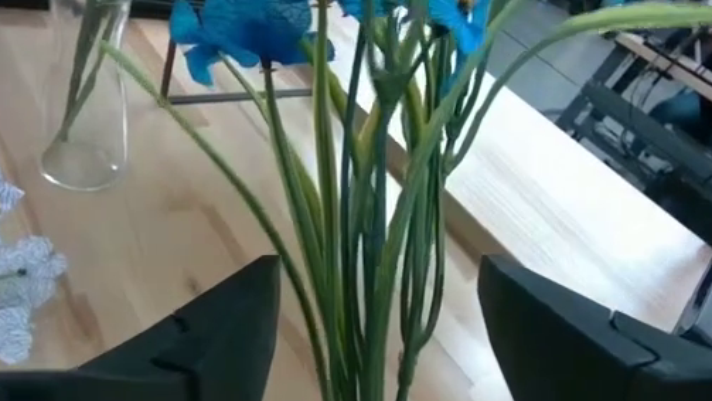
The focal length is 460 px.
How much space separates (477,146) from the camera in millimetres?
289

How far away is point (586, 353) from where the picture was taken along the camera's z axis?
0.066m

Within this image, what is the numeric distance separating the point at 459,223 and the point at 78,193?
0.866 ft

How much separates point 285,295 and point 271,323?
9.45 inches

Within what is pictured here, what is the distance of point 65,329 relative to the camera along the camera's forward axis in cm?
25.1

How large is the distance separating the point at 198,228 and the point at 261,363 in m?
0.271

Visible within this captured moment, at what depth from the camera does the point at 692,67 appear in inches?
102.12

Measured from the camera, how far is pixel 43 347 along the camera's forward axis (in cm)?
24.0

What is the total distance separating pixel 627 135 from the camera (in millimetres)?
2844

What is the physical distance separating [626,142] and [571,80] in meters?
1.131

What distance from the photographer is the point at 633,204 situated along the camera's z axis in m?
0.325

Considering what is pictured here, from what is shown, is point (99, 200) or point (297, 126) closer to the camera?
point (99, 200)

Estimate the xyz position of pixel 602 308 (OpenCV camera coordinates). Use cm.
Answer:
(4.0, 1.8, 7.5)

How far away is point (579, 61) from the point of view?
379.1cm

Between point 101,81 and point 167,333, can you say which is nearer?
point 167,333

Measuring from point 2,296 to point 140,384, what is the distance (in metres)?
0.241

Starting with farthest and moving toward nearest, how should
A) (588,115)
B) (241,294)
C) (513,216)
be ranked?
(588,115) → (513,216) → (241,294)

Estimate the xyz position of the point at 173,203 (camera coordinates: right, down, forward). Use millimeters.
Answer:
(-140, 2, 349)

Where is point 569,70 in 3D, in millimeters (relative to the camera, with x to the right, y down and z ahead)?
(1779, -1083, 3837)

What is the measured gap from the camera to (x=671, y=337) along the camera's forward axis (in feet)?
0.216

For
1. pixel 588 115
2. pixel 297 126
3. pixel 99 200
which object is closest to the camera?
pixel 99 200

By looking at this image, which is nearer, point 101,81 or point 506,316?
point 506,316

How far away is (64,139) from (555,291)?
31.6 cm
